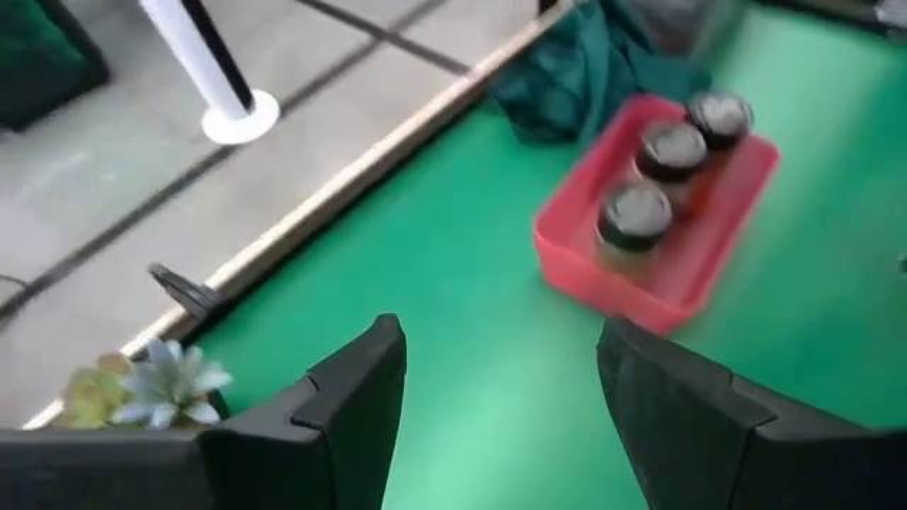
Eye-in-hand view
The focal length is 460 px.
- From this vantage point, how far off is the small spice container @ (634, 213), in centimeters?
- From the viewpoint of this photo, the small spice container @ (634, 213) is 28.9 centimeters away.
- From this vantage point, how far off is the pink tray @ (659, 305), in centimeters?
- From the viewpoint of this photo, the pink tray @ (659, 305) is 29.9 centimeters away.
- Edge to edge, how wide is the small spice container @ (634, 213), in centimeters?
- The breadth of the small spice container @ (634, 213) is about 4.2 centimeters.
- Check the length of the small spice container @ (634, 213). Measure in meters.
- From one end to the other, the small spice container @ (634, 213) is roughly 0.060 meters.
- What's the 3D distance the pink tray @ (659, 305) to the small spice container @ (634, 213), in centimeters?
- distance from the pink tray @ (659, 305) to the small spice container @ (634, 213) is roughly 6.3 centimeters
